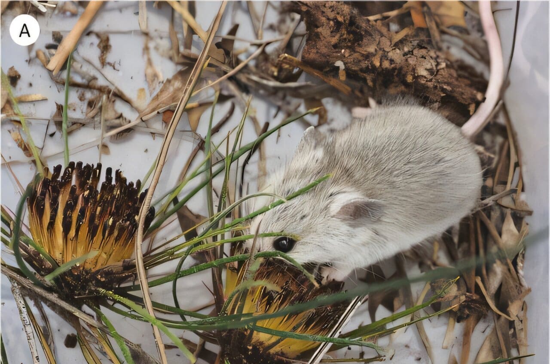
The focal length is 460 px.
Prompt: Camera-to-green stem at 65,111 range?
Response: About 144 mm

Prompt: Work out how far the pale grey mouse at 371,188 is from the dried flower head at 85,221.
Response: About 86 mm

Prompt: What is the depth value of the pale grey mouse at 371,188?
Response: About 141 mm

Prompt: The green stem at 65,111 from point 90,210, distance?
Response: About 33 mm

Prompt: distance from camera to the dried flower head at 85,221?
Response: About 138 mm

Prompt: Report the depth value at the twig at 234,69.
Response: About 144 mm

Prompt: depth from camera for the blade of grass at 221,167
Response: About 142 mm

